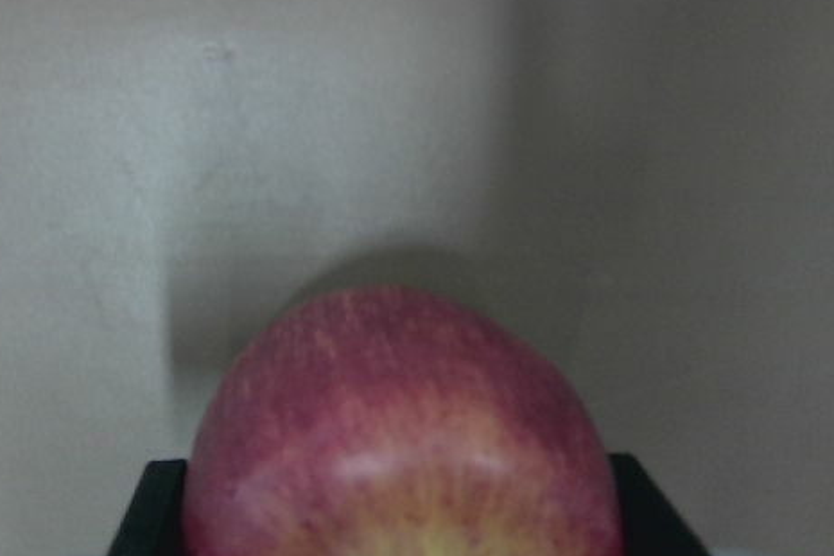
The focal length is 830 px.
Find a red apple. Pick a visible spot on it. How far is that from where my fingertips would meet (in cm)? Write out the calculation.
Where the fingertips would meet: pixel (386, 489), depth ≈ 16.0 cm
Red apple: pixel (395, 461), depth ≈ 11.7 cm
Ahead = object depth − fingertip depth = 11.7 − 16.0 = -4.3 cm
Right of the fingertips ≈ -0.2 cm
Down from the fingertips ≈ -1.9 cm
Distance = √(ahead² + right² + down²) = √((-4.3)² + (-0.2)² + (-1.9)²) = 4.7 cm
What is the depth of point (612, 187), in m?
0.165
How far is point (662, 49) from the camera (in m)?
0.160
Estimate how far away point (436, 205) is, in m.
0.168
